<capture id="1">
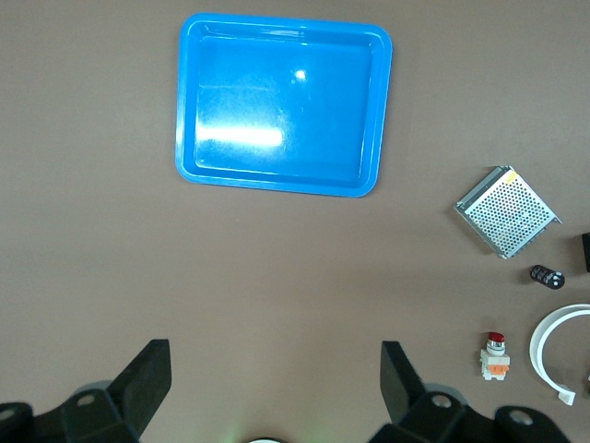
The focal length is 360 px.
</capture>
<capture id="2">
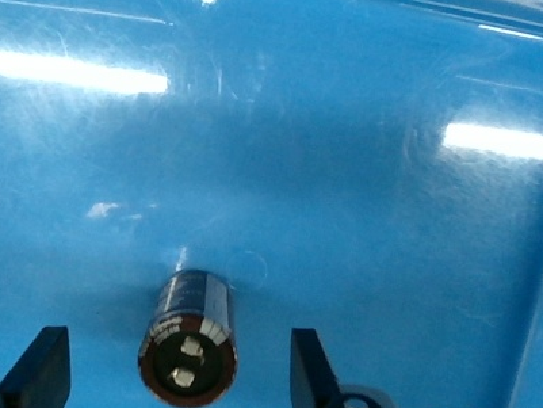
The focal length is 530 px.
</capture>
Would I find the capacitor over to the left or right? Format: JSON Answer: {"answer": "left"}
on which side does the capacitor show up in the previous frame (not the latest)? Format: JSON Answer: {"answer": "right"}
